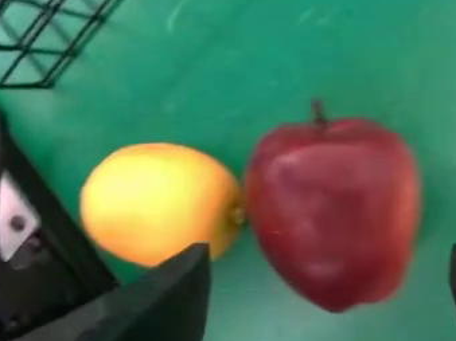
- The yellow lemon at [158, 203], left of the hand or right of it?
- Measured against the claw, the yellow lemon at [158, 203] lies left.
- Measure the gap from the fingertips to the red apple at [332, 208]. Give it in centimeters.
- The distance separating the red apple at [332, 208] from the fingertips is 4.1 cm.
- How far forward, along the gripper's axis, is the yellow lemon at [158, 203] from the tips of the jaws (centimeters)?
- The yellow lemon at [158, 203] lies ahead of the gripper tips, along the gripper axis, by 6.9 cm.
